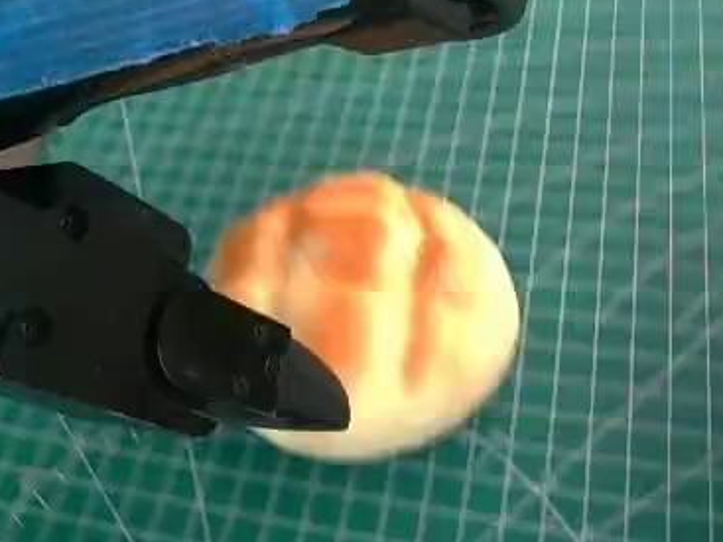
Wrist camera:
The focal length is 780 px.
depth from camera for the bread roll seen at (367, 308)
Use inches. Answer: 6.5
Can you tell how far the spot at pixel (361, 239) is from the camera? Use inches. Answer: 6.7
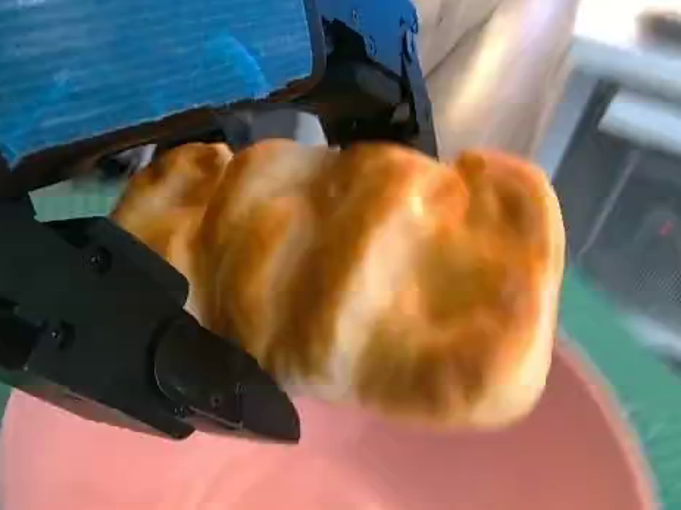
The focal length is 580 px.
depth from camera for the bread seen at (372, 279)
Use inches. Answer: 4.3
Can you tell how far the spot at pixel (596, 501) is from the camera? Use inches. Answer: 7.5
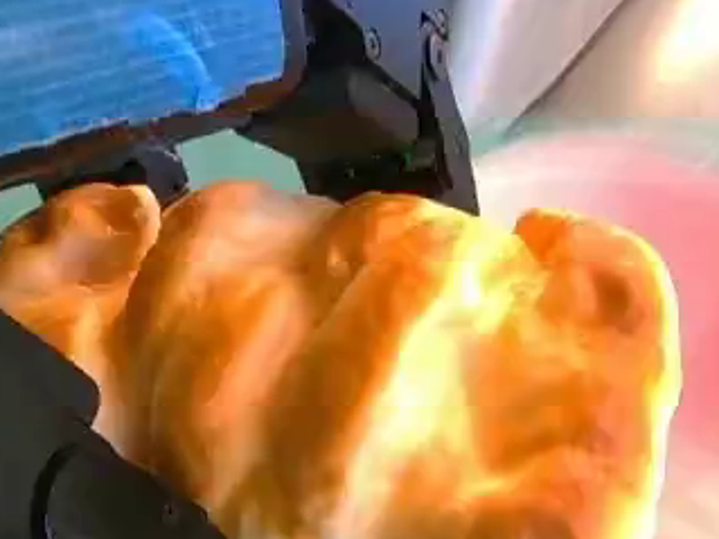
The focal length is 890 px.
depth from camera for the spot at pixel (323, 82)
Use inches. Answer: 4.4
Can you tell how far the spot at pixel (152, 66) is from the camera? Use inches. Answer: 2.7
